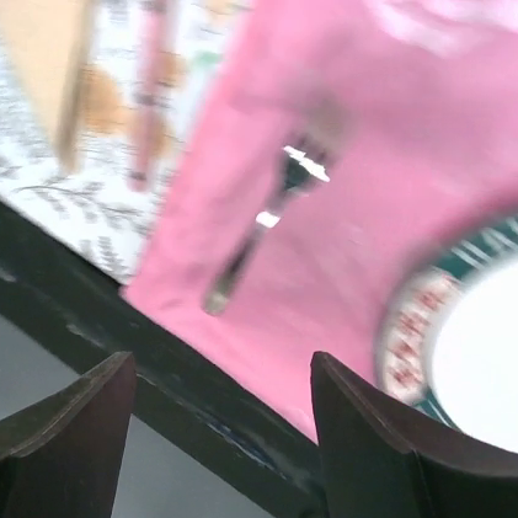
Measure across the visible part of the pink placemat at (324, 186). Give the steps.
Actual span ≈ 25.1 cm
Opposite edges: (163, 325), (507, 31)
Span in pixels = √((507 − 163)² + (325 − 31)²) = 453 px
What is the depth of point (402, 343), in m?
0.260
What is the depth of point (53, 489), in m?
0.082
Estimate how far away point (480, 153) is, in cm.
20.8
